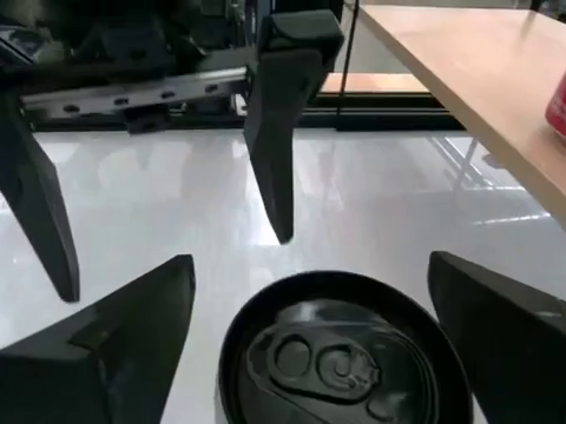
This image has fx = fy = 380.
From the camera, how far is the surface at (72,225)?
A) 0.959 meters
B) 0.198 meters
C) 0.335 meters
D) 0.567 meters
C)
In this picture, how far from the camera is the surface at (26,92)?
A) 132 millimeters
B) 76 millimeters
A)
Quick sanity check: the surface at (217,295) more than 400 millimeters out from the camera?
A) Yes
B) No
B)
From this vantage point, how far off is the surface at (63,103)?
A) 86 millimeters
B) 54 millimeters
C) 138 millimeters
C)
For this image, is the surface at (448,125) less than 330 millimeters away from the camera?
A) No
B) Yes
A)
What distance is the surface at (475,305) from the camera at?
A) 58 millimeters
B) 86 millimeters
B)
